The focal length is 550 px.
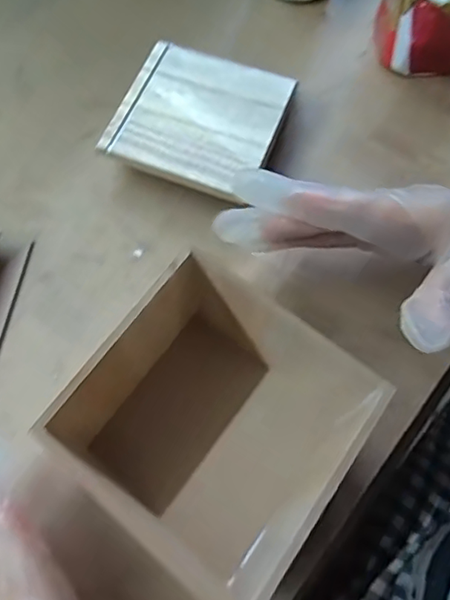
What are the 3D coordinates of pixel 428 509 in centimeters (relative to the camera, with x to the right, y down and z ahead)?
(13.4, 13.6, 40.9)

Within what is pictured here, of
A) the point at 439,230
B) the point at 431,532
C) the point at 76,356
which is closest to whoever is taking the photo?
the point at 439,230

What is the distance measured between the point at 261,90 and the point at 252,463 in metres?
0.243

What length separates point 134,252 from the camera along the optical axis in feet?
1.228

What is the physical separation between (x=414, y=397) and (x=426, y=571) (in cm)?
10.7

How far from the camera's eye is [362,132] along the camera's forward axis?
1.349 feet

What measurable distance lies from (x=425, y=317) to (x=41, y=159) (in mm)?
293

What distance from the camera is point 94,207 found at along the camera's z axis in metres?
0.385

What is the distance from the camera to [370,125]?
41.2 cm

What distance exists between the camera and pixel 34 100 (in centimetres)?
41.5

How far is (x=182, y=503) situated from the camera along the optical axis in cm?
32.1

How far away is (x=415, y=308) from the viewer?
0.273 m

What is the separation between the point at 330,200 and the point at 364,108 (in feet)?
0.533

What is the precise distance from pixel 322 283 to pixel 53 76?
0.273m

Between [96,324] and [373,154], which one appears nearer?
[96,324]

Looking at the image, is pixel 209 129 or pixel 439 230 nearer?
pixel 439 230

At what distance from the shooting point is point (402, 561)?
38.5cm

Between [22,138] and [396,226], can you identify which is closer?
[396,226]

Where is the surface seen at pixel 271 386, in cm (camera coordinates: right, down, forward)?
(2.6, 4.9, 33.9)

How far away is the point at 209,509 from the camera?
32.3 cm

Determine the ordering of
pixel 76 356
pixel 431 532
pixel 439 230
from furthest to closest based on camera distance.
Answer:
pixel 431 532
pixel 76 356
pixel 439 230

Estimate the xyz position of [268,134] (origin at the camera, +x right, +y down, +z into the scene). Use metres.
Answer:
(0.029, -0.113, 0.362)

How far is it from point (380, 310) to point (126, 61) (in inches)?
10.70
